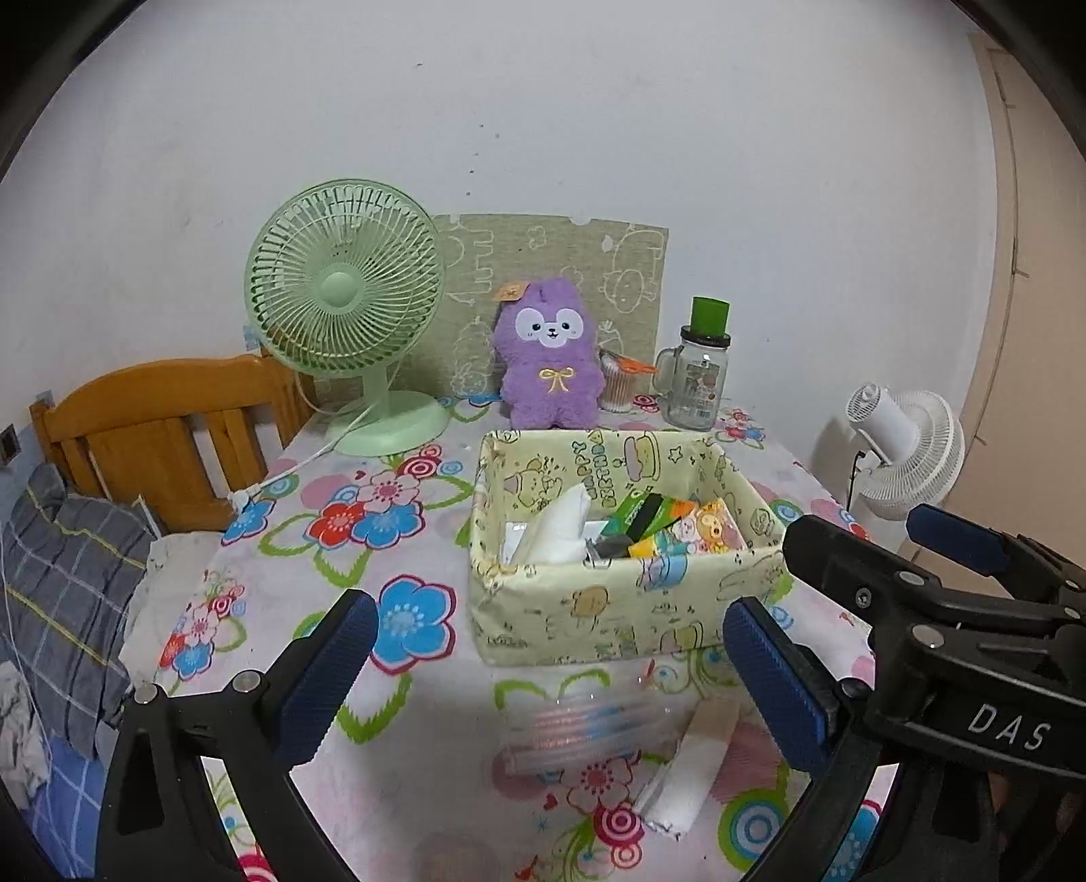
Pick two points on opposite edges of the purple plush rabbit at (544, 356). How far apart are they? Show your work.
True size ≈ 12.1 cm
Endpoints: (505, 362), (596, 349)
Apparent size = √((596 - 505)² + (362 - 349)²) = 92 px
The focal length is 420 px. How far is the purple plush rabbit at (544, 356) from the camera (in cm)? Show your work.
Depth = focal length · true size / apparent size = 420 · 12.1 / 92 = 55.2 cm
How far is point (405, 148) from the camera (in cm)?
42.6
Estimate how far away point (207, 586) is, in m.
0.273
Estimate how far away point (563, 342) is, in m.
0.516
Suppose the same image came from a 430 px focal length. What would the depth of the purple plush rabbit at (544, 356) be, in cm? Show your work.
Depth = focal length · true size / apparent size = 430 · 12.1 / 92 = 56.6 cm
